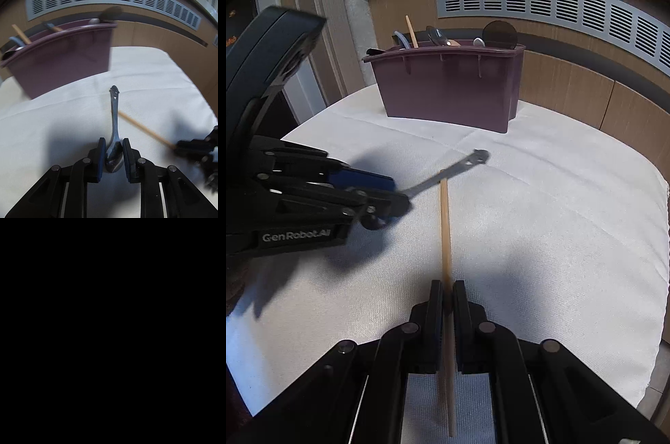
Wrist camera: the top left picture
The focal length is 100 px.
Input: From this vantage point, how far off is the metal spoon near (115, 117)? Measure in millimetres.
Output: ~151mm
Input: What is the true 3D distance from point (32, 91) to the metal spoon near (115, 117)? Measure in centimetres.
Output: ~15.8cm
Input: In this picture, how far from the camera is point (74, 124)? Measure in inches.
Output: ~5.7in
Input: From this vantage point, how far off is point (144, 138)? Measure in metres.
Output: ~0.137m
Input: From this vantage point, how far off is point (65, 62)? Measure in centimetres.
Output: ~14.3cm
